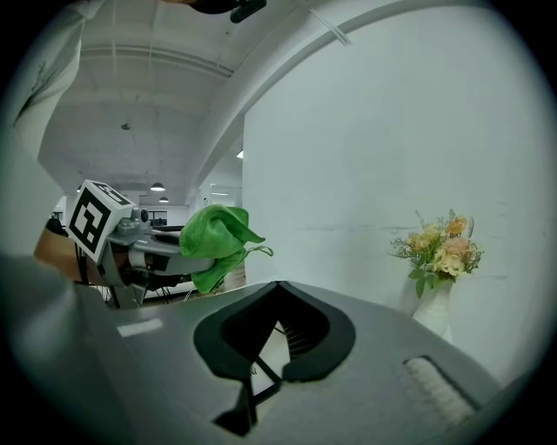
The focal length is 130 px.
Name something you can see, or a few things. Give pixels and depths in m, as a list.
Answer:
- cloth (216, 236): 0.133 m

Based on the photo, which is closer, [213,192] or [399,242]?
[399,242]

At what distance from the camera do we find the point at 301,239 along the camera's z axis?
0.598 meters

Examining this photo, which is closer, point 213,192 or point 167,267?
point 167,267

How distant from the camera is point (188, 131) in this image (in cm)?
273.3

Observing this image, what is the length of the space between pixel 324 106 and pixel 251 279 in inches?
45.68

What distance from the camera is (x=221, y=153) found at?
5.860ft

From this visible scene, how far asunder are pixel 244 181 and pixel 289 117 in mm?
566

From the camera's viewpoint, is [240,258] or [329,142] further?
[329,142]

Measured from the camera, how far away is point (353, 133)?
0.399 m

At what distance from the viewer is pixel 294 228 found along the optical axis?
63.0 centimetres

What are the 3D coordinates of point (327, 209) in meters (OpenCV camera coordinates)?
(0.192, -0.035, 0.500)

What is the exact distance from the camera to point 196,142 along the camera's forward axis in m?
3.212

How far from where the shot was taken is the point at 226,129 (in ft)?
4.116

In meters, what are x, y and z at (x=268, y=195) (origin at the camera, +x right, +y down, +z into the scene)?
(-0.062, -0.137, 0.779)

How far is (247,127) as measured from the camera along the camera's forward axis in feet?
3.317

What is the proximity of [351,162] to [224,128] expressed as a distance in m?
1.480

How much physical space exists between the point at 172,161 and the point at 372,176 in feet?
17.572
